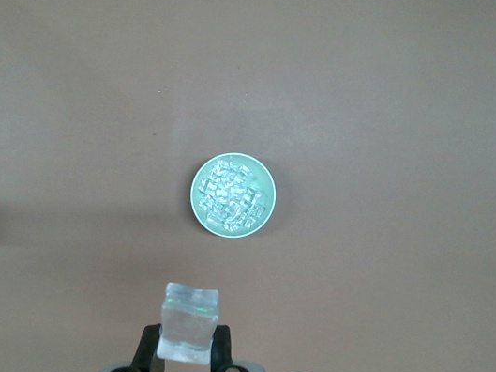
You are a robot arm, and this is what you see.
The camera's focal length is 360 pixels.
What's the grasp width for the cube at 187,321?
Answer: 2.3 cm
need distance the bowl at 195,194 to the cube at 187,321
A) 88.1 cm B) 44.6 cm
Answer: B
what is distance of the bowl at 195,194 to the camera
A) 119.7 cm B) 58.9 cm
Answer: B
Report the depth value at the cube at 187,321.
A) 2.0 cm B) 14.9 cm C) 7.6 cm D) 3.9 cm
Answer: B
